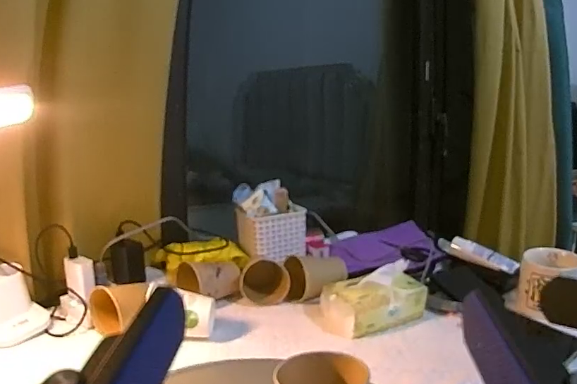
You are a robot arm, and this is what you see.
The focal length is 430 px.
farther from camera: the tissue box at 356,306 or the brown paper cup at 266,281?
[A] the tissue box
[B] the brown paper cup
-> B
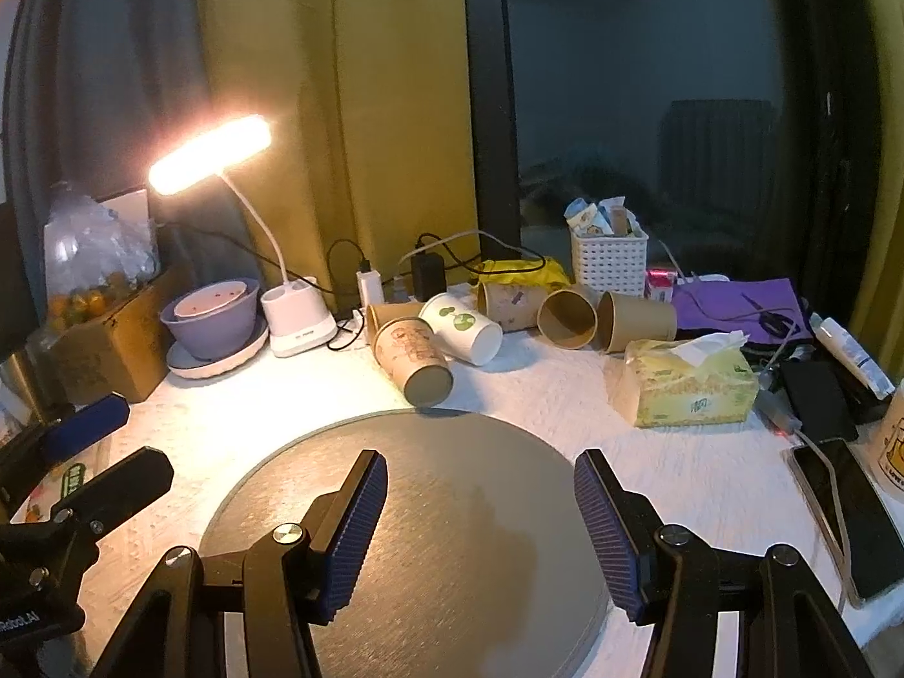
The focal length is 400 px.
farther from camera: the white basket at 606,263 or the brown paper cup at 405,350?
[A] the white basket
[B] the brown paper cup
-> A
